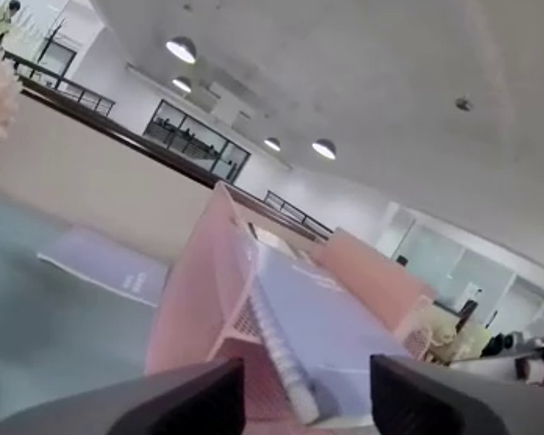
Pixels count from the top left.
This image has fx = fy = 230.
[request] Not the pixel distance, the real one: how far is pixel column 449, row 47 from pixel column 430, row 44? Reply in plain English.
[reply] The distance separating pixel column 449, row 47 and pixel column 430, row 44 is roughly 24cm.
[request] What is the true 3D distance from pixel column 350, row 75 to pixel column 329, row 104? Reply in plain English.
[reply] The direct distance between pixel column 350, row 75 and pixel column 329, row 104 works out to 116cm.
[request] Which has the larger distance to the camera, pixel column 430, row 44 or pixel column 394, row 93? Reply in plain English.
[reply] Looking at pixel column 430, row 44 and pixel column 394, row 93, the one further back is pixel column 394, row 93.
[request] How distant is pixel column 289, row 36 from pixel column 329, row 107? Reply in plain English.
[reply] Measured point to point, pixel column 329, row 107 and pixel column 289, row 36 are 180cm apart.
